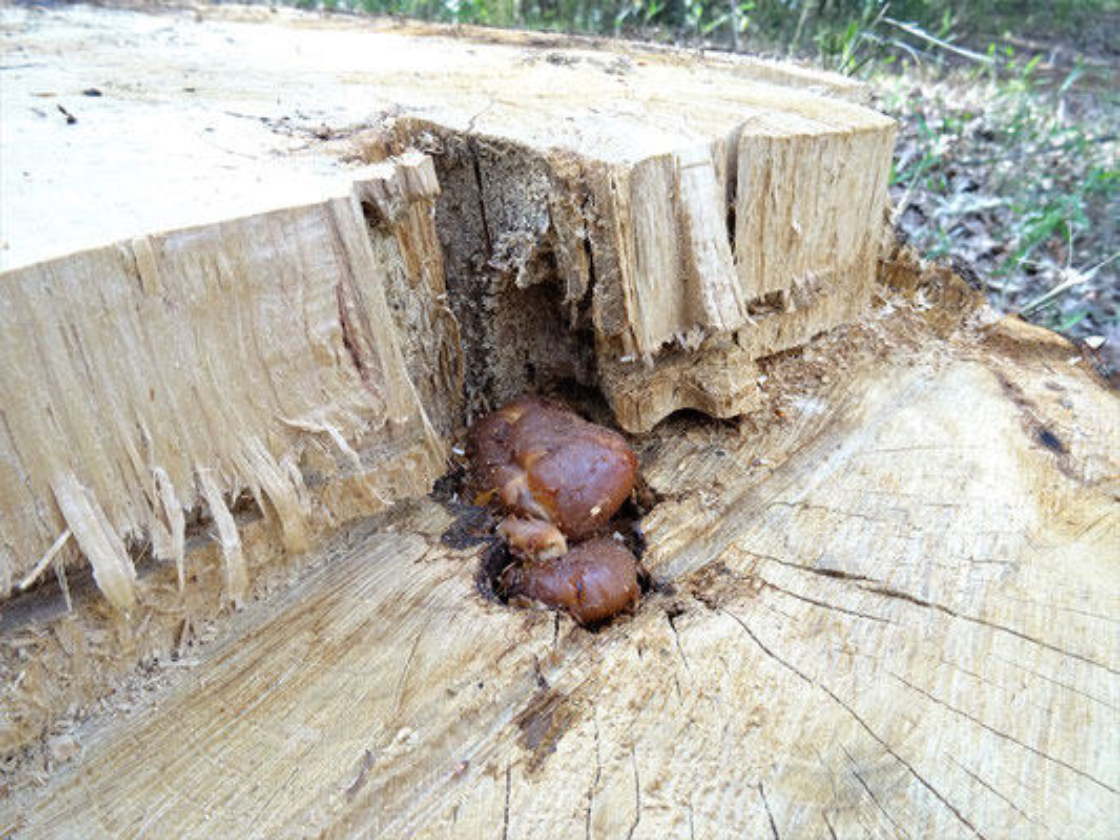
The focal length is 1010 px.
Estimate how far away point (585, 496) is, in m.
0.739
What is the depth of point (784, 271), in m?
0.833
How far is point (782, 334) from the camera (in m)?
0.871
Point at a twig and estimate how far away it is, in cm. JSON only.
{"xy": [938, 40], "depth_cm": 143.0}
